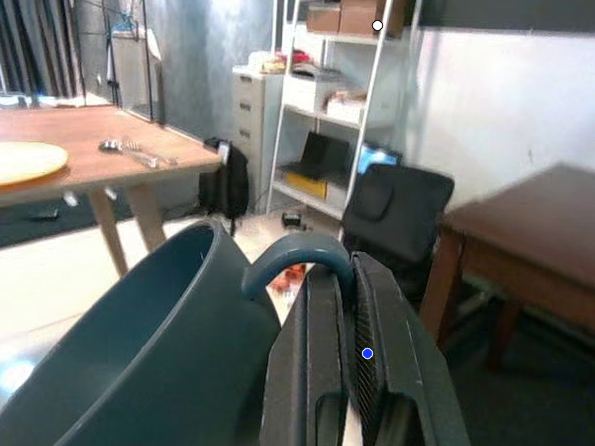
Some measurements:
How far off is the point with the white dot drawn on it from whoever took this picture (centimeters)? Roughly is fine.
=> 147 cm
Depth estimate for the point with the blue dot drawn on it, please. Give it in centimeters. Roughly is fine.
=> 7 cm
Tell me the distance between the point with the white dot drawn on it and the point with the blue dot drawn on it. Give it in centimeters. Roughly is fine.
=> 161 cm
